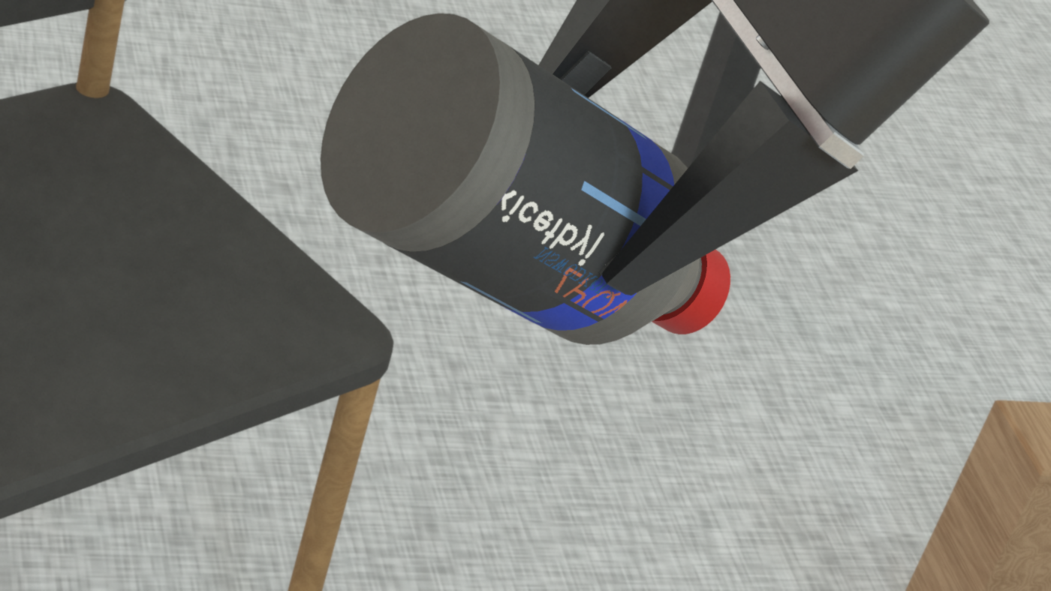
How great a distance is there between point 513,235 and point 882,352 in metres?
2.22

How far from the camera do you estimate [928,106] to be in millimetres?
3365

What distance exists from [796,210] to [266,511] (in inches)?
39.65

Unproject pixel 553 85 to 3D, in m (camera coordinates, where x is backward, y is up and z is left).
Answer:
(-0.644, 0.059, -0.008)

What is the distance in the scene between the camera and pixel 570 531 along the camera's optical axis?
239.4 centimetres

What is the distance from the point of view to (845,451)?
2629 millimetres

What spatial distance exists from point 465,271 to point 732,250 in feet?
7.49

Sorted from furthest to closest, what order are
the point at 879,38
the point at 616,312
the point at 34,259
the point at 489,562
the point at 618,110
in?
the point at 618,110
the point at 489,562
the point at 34,259
the point at 616,312
the point at 879,38

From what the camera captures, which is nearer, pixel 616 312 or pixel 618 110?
pixel 616 312

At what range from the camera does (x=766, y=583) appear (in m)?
2.40

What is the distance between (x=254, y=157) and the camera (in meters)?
2.81

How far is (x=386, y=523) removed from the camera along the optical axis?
2.33 meters

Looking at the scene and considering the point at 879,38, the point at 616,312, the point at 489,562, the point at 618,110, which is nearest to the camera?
the point at 879,38

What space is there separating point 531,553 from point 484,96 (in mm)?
1760

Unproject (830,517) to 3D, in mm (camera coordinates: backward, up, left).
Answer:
(-2522, -242, -332)

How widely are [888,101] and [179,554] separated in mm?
1683

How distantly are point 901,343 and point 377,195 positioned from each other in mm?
2264

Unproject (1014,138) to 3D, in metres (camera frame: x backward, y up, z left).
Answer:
(-3.351, 0.228, -0.708)

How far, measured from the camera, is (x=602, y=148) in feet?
2.13

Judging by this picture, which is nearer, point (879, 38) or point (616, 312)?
point (879, 38)

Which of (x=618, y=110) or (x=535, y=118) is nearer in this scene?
(x=535, y=118)

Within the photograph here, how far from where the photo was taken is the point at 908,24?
0.61 m

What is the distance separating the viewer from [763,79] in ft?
10.84
